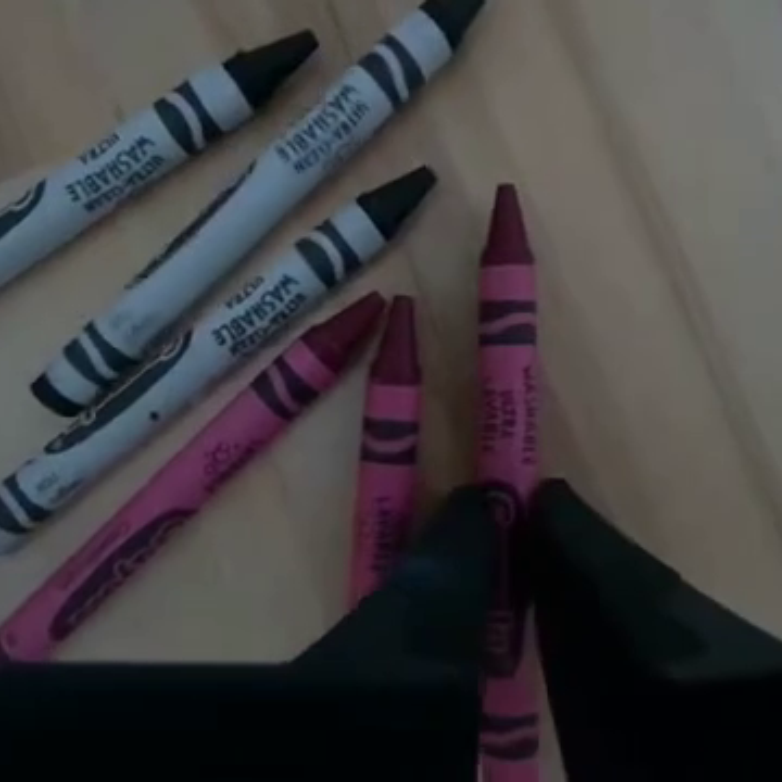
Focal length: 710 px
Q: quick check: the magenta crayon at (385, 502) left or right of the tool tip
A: left
